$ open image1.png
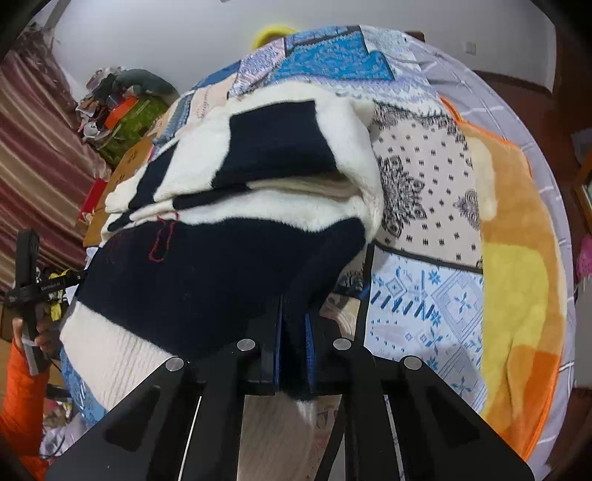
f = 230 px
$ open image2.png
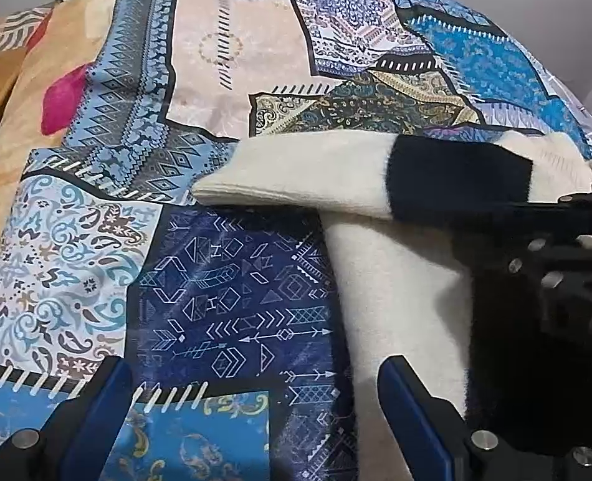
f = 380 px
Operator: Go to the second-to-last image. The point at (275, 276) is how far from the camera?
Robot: 5.2 inches
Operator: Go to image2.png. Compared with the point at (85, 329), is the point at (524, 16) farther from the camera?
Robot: Yes
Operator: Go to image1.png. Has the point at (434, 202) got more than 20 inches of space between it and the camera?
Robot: No
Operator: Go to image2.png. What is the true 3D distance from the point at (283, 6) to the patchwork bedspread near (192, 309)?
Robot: 18.2 inches
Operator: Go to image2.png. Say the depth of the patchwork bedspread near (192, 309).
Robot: 7.8 inches
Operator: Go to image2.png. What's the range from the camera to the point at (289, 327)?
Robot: 6.9 inches
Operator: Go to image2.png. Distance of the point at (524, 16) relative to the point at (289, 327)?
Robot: 75.7 inches
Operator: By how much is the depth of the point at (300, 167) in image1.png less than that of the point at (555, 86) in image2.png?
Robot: 15.9 inches
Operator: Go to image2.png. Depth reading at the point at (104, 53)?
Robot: 13.6 inches
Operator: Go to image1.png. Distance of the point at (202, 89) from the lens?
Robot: 23.3 inches
